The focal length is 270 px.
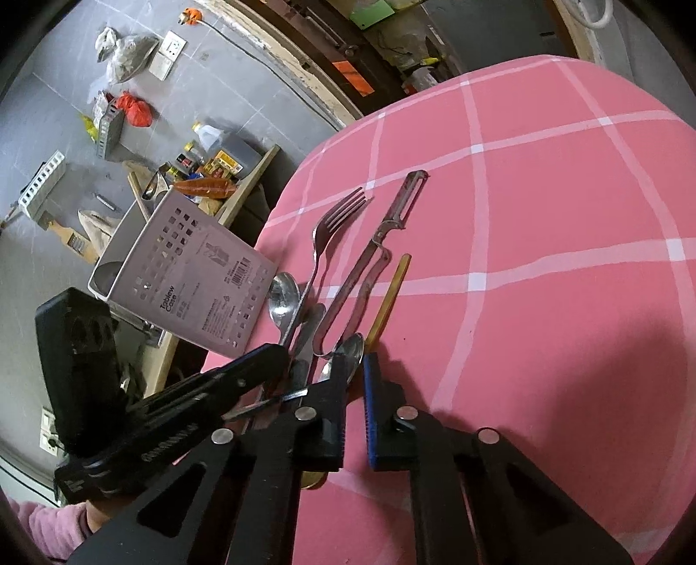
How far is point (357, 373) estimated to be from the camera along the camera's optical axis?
12.6 cm

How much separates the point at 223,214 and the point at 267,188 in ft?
0.78

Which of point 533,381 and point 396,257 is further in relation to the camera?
point 396,257

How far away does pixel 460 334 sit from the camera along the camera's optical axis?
0.341ft

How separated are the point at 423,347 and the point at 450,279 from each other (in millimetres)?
35

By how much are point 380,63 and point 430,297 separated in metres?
1.50

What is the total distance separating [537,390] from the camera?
7.0cm

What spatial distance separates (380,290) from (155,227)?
6.93 inches

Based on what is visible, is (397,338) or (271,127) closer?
(397,338)

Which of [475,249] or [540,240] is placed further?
[475,249]

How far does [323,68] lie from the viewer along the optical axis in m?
0.53

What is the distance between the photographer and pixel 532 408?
0.07 metres

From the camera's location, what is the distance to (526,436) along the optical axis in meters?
0.07

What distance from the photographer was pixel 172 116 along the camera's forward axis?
608mm

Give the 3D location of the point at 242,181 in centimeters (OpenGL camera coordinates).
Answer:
(-32.6, 33.9, -72.2)

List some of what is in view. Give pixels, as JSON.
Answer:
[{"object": "pink sleeve", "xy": [47, 521]}]

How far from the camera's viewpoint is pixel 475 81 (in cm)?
16.8

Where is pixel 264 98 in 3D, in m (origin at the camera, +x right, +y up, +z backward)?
(-0.231, 0.533, -0.566)
